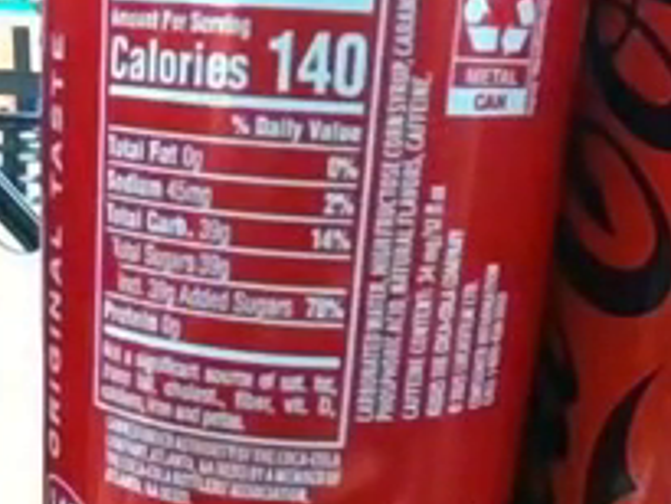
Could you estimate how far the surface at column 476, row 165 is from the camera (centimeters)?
The depth is 13.4 centimeters.
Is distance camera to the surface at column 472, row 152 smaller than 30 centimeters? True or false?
True.
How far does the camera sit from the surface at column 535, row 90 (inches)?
About 5.5 inches.
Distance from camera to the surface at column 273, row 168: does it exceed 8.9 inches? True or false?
False.
